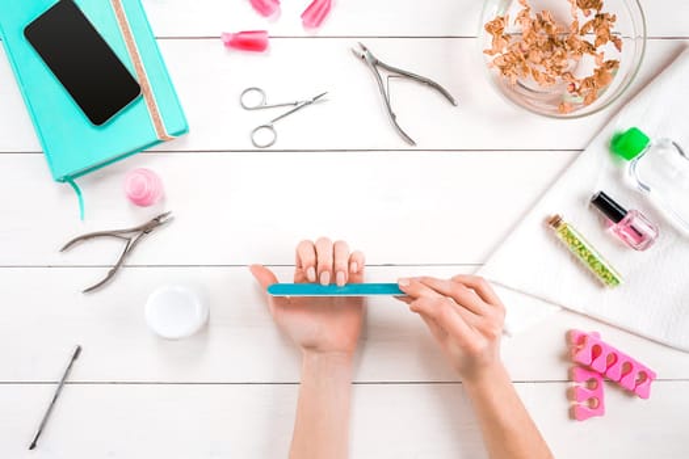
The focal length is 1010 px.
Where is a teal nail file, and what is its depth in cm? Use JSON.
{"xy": [335, 290], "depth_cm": 105.6}
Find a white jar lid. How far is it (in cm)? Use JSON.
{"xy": [175, 312], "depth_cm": 111.7}
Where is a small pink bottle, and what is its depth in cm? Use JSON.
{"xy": [626, 223], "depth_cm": 112.1}
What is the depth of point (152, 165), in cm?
115.2
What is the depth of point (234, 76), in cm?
115.2
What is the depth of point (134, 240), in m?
1.15
